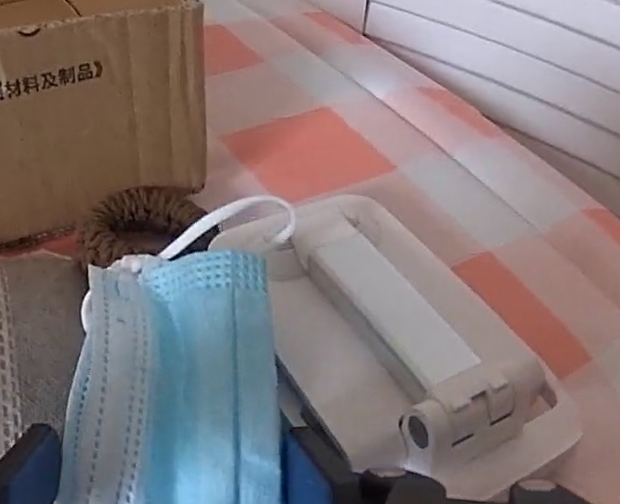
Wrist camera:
**Is the surface at 544,325 less than 30 cm away from where the picture was taken?
(A) Yes
(B) No**
(A) Yes

**Is the gap between the camera and the surface at 307,394 smaller than 9 cm?
(A) Yes
(B) No**
(B) No

**Which sits further from the lens, the surface at 32,350 or the surface at 172,423?
(A) the surface at 172,423
(B) the surface at 32,350**
(B) the surface at 32,350

**Tell me how far into the scene the surface at 425,207 sits, measured from the camera.
(A) 27 cm
(B) 104 cm
(C) 42 cm
(D) 66 cm**
(A) 27 cm

**Looking at this photo, what's the depth of the surface at 187,491?
(A) 13 cm
(B) 21 cm**
(A) 13 cm

**dist the surface at 172,423 to the surface at 307,394?
(A) 9 cm
(B) 44 cm
(C) 20 cm
(D) 4 cm**
(D) 4 cm

**what depth is the surface at 467,119 at
(A) 33 cm
(B) 22 cm
(C) 15 cm
(D) 48 cm**
(A) 33 cm

